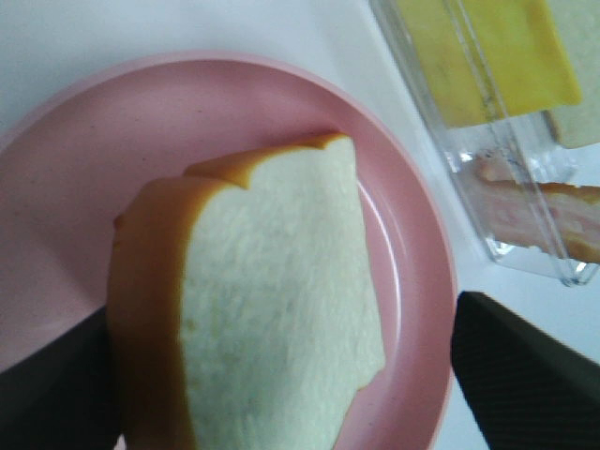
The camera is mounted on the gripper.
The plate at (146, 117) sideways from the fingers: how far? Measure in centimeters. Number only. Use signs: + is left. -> +5.4
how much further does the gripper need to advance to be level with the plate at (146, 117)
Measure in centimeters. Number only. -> 6.8
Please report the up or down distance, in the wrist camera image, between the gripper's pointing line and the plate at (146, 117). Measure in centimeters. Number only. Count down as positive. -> -4.2
